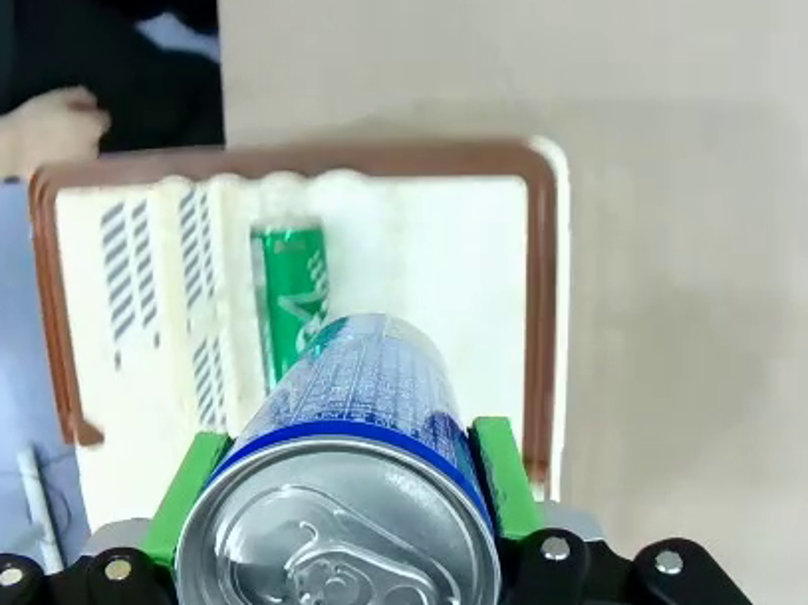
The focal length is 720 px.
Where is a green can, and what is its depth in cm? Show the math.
Location: (288, 248)
Opposite edges: (259, 305), (326, 299)
Size in pixels = sqrt((326 - 259)**2 + (305 - 299)**2) = 67 px
Physical size ~ 4.5 cm
Depth = focal length * physical size / size in pixels = 720 * 4.5 / 67 = 48.4 cm
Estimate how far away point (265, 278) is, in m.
0.478
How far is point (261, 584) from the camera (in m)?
0.110
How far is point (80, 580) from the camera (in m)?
0.100
